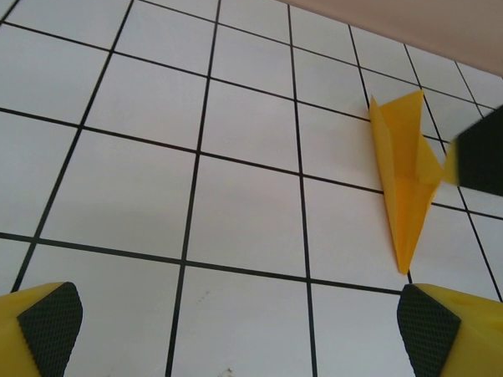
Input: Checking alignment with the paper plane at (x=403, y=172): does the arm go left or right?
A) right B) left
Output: A
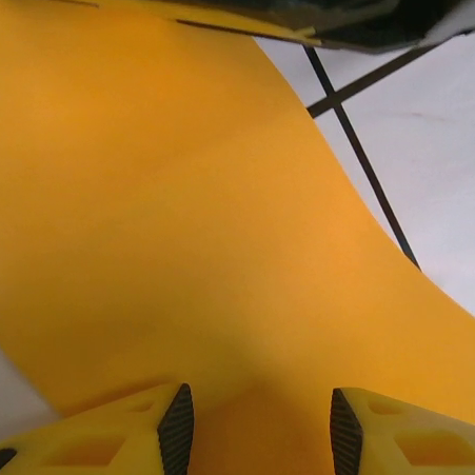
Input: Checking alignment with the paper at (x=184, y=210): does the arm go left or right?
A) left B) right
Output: A
